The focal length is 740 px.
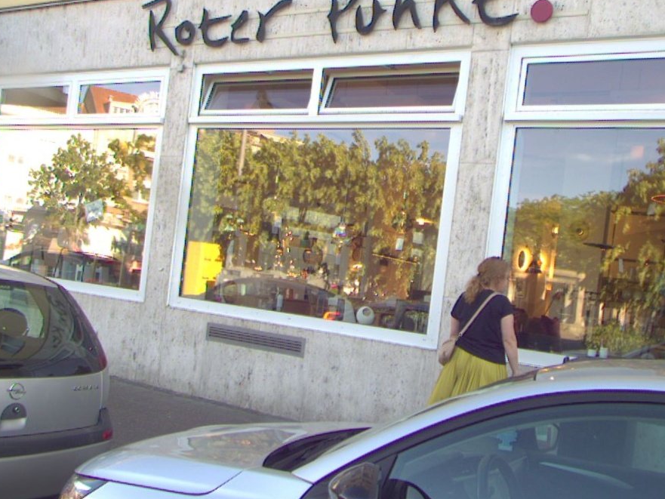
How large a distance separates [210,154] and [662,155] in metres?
5.61

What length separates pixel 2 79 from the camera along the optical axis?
1022 cm

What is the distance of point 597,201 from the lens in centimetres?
1121

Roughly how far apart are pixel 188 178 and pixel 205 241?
75 cm

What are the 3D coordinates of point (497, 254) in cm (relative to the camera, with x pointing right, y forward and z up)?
(142, 641, -5)

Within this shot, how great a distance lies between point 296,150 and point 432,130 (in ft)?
29.6

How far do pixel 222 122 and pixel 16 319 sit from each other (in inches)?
181

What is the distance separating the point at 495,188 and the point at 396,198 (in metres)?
6.09

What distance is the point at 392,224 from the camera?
1249cm

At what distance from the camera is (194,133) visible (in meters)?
8.36

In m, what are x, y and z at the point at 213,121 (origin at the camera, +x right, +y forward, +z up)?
(-1.29, 8.15, 1.32)

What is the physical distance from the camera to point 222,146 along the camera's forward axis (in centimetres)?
876

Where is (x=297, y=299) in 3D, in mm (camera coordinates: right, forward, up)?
(-496, 10575, -691)

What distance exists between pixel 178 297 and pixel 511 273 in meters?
3.89

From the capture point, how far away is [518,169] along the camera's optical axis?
6.66m

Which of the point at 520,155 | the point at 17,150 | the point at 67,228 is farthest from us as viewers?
the point at 67,228

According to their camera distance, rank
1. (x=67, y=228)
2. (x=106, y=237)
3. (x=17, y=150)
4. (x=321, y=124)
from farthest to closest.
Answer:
(x=67, y=228)
(x=17, y=150)
(x=106, y=237)
(x=321, y=124)

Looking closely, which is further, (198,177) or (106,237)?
(106,237)

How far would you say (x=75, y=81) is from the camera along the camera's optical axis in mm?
9441

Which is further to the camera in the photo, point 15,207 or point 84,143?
point 84,143

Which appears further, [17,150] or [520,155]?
[17,150]

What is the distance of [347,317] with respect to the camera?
8232 mm

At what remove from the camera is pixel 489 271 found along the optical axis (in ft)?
18.7
